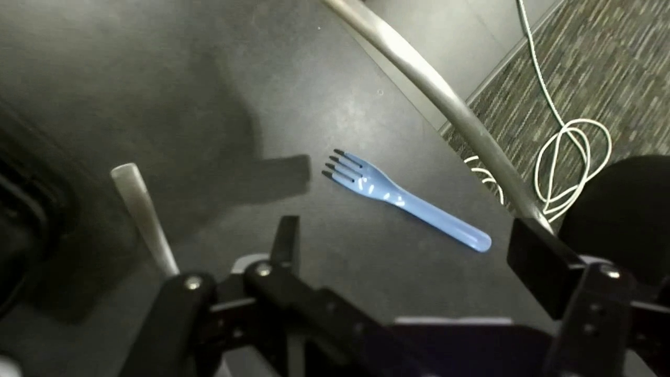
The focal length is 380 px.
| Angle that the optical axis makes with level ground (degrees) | 73 |
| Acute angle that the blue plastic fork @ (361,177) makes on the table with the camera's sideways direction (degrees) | 28 |
